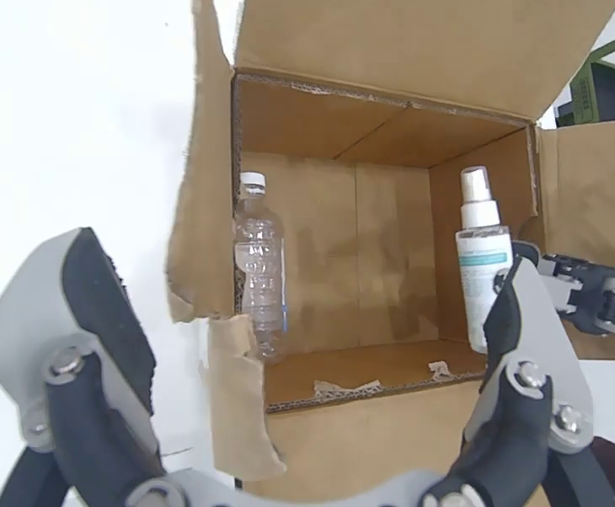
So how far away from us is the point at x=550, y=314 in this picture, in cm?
Somewhere near 10.2 cm.
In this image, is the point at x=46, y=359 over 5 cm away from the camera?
Yes.
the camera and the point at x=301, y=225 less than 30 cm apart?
No.
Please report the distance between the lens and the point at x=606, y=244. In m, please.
Depth: 0.378 m.
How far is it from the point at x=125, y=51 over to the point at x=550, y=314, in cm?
I'd say 44.4 cm.
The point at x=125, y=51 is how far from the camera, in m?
About 0.397 m.
